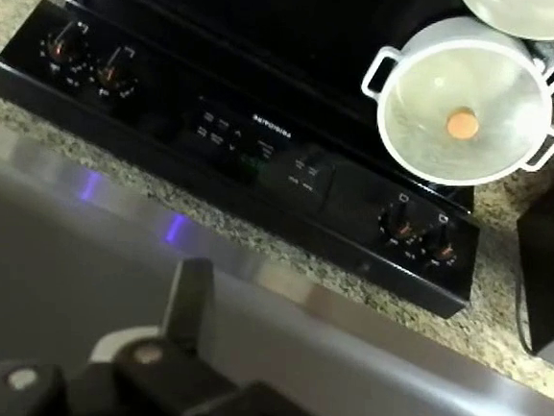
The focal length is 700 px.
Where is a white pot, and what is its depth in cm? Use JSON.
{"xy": [465, 72], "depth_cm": 96.8}
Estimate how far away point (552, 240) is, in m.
1.097
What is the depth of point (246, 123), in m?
1.034
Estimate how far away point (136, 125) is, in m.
0.953
